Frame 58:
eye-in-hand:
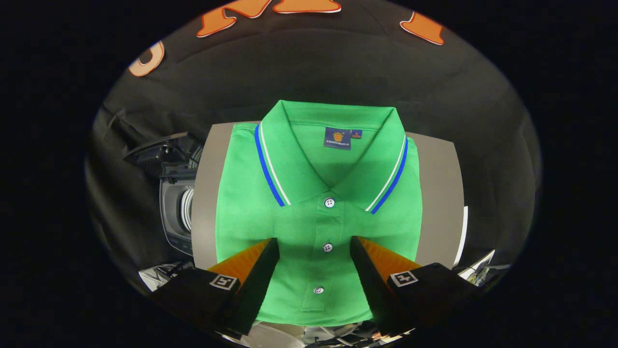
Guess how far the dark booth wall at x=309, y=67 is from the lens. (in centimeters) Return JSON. {"estimate_cm": 37.0}
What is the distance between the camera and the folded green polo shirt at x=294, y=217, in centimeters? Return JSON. {"estimate_cm": 15.5}
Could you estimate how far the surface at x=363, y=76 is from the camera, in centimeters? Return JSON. {"estimate_cm": 39.5}
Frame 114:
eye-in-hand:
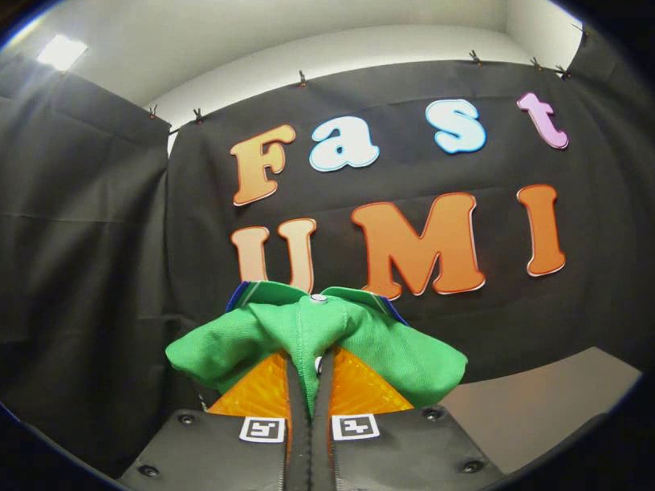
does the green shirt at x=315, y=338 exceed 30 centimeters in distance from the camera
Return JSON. {"estimate": false}
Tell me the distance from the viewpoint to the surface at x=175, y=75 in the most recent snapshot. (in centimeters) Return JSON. {"estimate_cm": 194.2}
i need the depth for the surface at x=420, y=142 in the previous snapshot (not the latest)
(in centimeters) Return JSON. {"estimate_cm": 21.5}
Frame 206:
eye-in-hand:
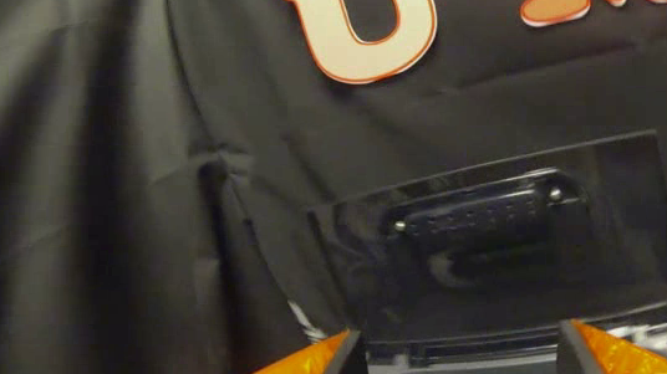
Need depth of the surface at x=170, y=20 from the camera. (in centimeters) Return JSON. {"estimate_cm": 86.9}
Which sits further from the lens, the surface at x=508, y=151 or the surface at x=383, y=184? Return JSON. {"estimate": "surface at x=383, y=184"}
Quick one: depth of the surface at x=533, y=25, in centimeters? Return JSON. {"estimate_cm": 56.0}
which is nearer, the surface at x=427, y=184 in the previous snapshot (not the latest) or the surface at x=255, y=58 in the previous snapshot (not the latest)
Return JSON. {"estimate": "surface at x=427, y=184 in the previous snapshot (not the latest)"}
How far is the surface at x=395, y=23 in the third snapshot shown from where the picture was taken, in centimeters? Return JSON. {"estimate_cm": 69.2}
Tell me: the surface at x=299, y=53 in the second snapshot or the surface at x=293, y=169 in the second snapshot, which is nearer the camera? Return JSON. {"estimate": "surface at x=293, y=169 in the second snapshot"}
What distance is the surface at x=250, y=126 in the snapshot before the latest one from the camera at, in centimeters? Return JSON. {"estimate_cm": 100.6}
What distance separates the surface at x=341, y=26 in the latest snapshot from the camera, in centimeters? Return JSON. {"estimate_cm": 74.8}
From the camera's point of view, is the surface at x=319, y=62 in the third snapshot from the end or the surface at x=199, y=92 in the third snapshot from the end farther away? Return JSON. {"estimate": "surface at x=199, y=92 in the third snapshot from the end"}
